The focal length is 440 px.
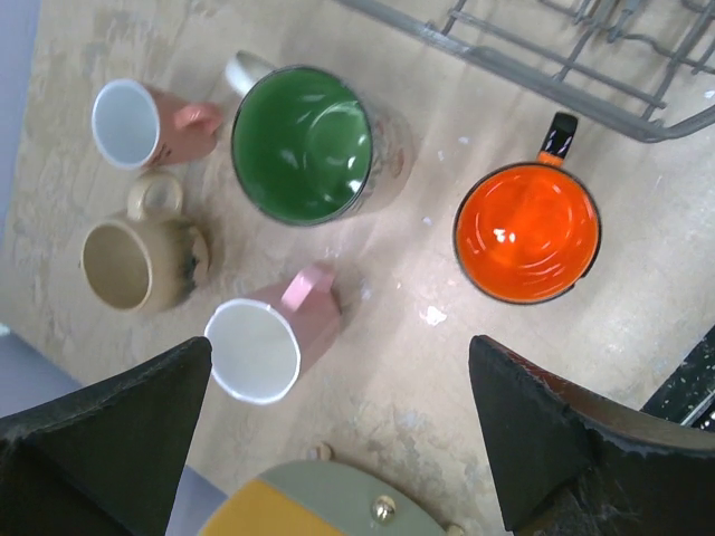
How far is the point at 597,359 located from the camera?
351 millimetres

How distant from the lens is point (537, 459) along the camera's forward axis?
0.092 metres

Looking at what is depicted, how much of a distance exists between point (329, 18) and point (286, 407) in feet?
1.232

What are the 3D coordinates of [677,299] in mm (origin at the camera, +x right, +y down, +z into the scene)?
(237, 21, 324)

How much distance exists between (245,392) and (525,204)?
262 mm

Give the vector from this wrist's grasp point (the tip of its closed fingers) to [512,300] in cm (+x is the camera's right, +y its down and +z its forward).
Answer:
(10.4, -0.6, 13.2)

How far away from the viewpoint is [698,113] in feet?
0.967

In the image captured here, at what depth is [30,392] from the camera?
56.7 centimetres

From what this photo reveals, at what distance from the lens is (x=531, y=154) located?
0.335 metres

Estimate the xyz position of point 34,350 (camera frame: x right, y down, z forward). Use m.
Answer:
(-0.477, 0.113, 0.622)

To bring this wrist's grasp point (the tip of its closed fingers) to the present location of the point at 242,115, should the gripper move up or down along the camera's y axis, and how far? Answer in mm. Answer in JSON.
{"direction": "up", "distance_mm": 128}

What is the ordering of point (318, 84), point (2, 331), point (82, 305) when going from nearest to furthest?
point (318, 84), point (82, 305), point (2, 331)

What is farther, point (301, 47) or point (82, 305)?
point (82, 305)

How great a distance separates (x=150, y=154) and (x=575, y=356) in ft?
1.255

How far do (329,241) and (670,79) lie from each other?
0.942ft

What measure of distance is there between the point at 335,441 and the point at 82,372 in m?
0.359

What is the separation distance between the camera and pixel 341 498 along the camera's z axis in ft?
1.252

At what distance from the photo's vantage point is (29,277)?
21.92 inches

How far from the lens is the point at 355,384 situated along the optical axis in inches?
16.92

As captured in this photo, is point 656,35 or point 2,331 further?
point 2,331

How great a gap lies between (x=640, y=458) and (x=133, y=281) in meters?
0.450

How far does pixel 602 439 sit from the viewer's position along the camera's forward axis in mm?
68

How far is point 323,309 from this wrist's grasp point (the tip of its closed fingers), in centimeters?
21.6

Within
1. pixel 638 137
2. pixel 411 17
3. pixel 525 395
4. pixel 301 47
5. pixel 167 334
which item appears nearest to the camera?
pixel 525 395

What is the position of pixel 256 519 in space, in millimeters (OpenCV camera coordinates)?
(-83, 193, 335)

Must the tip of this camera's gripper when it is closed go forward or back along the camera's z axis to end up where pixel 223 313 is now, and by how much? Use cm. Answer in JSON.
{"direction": "forward", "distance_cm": 18.0}
